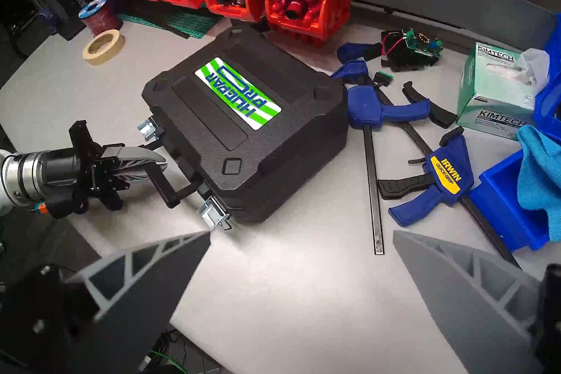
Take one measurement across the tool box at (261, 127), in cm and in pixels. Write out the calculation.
True span ≈ 26.0 cm
Edge pixels: (194, 53), (307, 179)
Span in pixels = √((307 − 194)² + (179 − 53)²) = 169 px
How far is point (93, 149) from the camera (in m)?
0.345
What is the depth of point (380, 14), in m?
0.575
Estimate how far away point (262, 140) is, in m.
0.315
